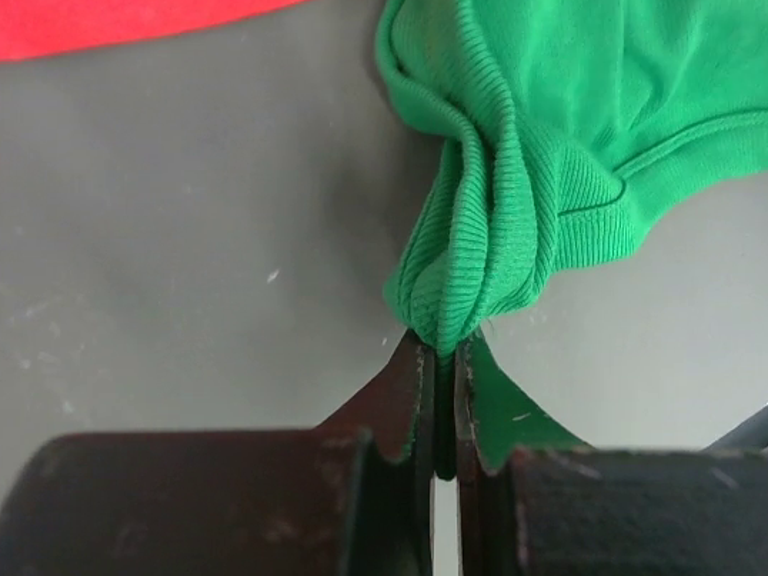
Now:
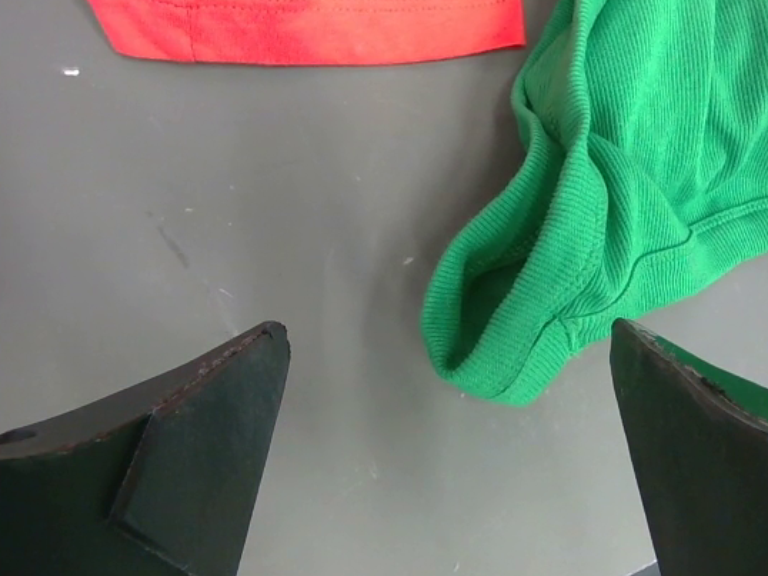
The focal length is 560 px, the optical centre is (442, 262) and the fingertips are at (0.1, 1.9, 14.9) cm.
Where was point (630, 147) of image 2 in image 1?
[531, 101]
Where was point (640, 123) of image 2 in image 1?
[539, 70]
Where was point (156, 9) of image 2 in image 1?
out of view
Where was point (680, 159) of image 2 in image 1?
[595, 101]
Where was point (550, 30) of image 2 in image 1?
out of view
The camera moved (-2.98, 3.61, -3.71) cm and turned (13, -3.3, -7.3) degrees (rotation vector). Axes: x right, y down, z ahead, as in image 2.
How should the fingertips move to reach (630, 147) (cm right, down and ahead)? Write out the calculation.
Match in image 1: (531, 101)
Lens distortion: small
Without the rotation = (531, 101) rotated by (-13, 3.3, 7.3) degrees = (572, 245)
Disparity in y = 245 - 147 = 98 px
Pixels from centre = 245 - 262 = -17 px
Depth = (focal length * move down - pixels from centre * move ahead) / disparity = (560 * 3.61 - (-17) * (-3.71)) / 98 = (2021.6 - 63.07) / 98 = 1958.53 / 98 = 20.0 cm
Right of the camera = (x - centre x) * depth / focal length = (630 - 442) * 20.0 / 560 = 6.7 cm
Down from the camera = (y - centre y) * depth / focal length = (147 - 262) * 20.0 / 560 = -4.1 cm
From the fingertips = (right, down, depth) - fingertips = (6.7, -4.1, 20.0) - (0.1, 1.9, 14.9) = (6.6, -6.0, 5.1) cm
Would closing now pinch that exact spot? no
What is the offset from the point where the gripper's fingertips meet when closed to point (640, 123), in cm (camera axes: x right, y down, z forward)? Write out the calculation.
Match in image 1: (539, 70)
Lens distortion: small
Without the rotation = (539, 70) rotated by (-13, 3.3, 7.3) degrees = (582, 217)
Disparity in y = 217 - 123 = 94 px
Pixels from centre = 217 - 262 = -45 px
Depth = (focal length * move down - pixels from centre * move ahead) / disparity = (560 * 3.61 - (-45) * (-3.71)) / 94 = (2021.6 - 166.95) / 94 = 1854.65 / 94 = 19.7 cm
Right of the camera = (x - centre x) * depth / focal length = (640 - 442) * 19.7 / 560 = 7.0 cm
Down from the camera = (y - centre y) * depth / focal length = (123 - 262) * 19.7 / 560 = -4.9 cm
From the fingertips = (right, down, depth) - fingertips = (7.0, -4.9, 19.7) - (0.1, 1.9, 14.9) = (6.9, -6.8, 4.8) cm
Would closing now pinch that exact spot? no
